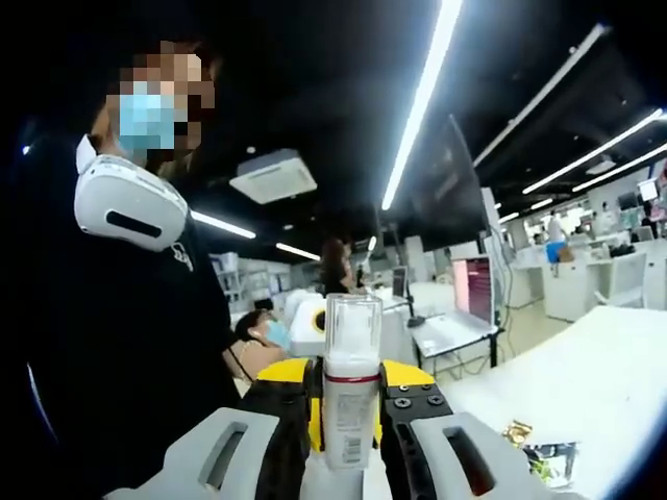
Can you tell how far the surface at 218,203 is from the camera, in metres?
The surface at 218,203 sits about 3.364 m away.
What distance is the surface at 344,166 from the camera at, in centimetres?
Looks like 306.8 cm.
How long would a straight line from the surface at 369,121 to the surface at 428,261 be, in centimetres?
Best guess: 379.5 cm.
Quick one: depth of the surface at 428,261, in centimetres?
510.0 cm or so.
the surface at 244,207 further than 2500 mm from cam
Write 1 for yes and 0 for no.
1
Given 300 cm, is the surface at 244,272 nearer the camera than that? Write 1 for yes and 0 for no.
0
